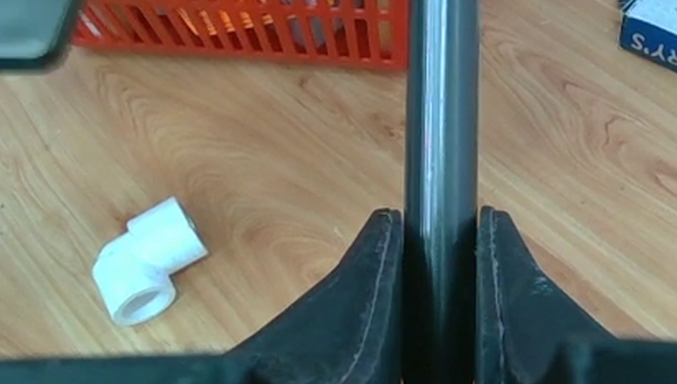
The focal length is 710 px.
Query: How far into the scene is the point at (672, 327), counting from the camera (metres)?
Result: 0.355
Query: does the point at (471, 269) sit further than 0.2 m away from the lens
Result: no
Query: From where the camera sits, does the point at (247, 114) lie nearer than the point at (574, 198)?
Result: no
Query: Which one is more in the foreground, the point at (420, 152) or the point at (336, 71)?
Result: point at (420, 152)
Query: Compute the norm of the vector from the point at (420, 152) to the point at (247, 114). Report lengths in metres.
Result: 0.359
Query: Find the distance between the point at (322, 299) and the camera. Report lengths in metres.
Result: 0.096
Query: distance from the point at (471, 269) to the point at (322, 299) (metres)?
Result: 0.031
